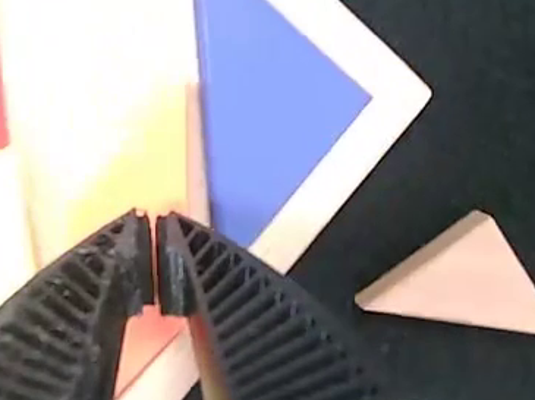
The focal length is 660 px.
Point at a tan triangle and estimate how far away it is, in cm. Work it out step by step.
Pixel: (466, 277)
Edges: (458, 323), (474, 211)
Apparent size = √((474 − 458)² + (323 − 211)²) = 113 px
Actual size ≈ 2.6 cm
Distance = focal length × actual size / apparent size = 660 × 2.6 / 113 = 15.2 cm
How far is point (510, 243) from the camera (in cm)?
15.9
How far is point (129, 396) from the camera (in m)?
0.146
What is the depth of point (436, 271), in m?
0.149
